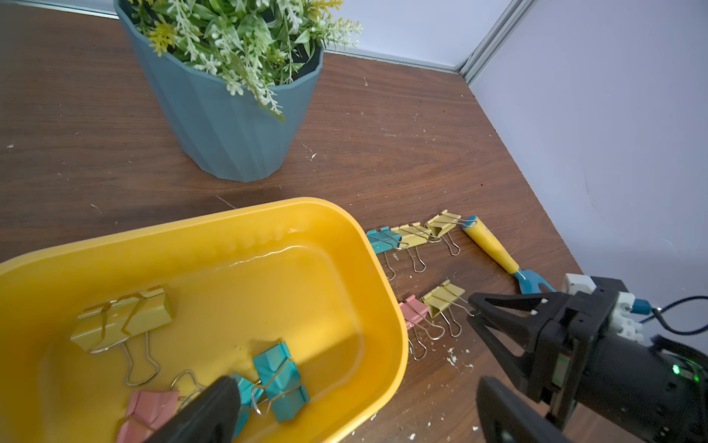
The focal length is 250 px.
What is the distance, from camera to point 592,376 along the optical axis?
0.555 feet

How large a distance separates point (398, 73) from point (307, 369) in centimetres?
49.6

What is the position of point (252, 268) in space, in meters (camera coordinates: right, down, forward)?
(-0.096, 0.026, 0.234)

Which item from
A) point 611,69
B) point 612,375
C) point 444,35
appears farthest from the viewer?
point 444,35

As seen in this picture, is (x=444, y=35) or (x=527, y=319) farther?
(x=444, y=35)

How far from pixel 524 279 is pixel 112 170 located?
504 millimetres

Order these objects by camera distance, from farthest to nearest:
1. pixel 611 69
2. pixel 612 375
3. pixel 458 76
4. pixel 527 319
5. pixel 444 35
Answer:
pixel 458 76 → pixel 444 35 → pixel 611 69 → pixel 527 319 → pixel 612 375

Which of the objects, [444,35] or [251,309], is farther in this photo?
[444,35]

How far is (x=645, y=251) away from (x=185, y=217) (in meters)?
0.667

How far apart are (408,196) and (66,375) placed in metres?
0.362

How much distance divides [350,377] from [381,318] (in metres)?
0.059

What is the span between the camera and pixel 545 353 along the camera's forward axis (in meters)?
0.180

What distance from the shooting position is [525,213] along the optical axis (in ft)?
1.511

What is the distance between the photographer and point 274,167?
26.5 centimetres

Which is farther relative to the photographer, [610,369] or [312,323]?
[312,323]

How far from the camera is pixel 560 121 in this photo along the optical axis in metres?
0.466

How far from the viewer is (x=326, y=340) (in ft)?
0.772

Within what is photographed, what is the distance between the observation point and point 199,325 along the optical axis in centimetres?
20.1

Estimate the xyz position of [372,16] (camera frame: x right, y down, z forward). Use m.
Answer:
(0.030, -0.343, 0.409)

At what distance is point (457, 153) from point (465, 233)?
16.0 cm

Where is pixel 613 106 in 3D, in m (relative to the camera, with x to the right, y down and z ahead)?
(0.426, -0.206, 0.408)

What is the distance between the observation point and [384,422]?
0.231 metres

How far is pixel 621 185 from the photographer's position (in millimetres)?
419
